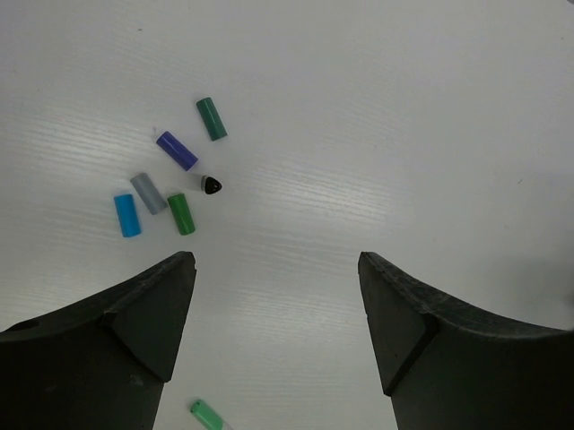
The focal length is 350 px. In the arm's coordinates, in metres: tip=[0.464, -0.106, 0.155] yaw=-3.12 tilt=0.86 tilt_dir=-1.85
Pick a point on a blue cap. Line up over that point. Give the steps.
Blue cap: at (168, 142)
Spot straight below the gripper: (226, 228)
Error right in the picture ≈ -0.042 m
Error up in the picture ≈ 0.064 m
Picture right, in the arm's axes = (cos(yaw), sin(yaw)) = (cos(-3.12), sin(-3.12)) = (-1.000, -0.022)
Picture up, in the arm's axes = (-sin(yaw), cos(yaw)) = (0.022, -1.000)
Move = error right · picture right + error up · picture up = -0.042 · (-1.000, -0.022) + 0.064 · (0.022, -1.000) = (0.043, -0.063) m
New position = tip + move = (0.464, -0.106) + (0.043, -0.063) = (0.507, -0.169) m
Length of the move = √(0.043² + (-0.063)²) = 0.076 m
Lined up to begin with (within 0.02 m)? 0.076 ≥ 0.02, so no
